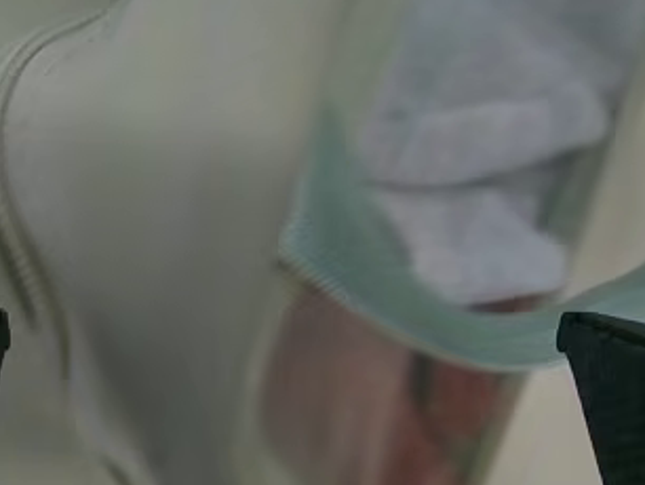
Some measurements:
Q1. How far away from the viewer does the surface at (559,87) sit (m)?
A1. 0.217

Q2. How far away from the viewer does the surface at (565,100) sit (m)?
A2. 0.217

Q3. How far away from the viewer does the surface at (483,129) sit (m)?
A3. 0.215

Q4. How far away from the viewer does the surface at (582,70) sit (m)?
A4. 0.218

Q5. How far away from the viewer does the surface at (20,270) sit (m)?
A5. 0.104

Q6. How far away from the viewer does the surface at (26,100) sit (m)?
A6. 0.095

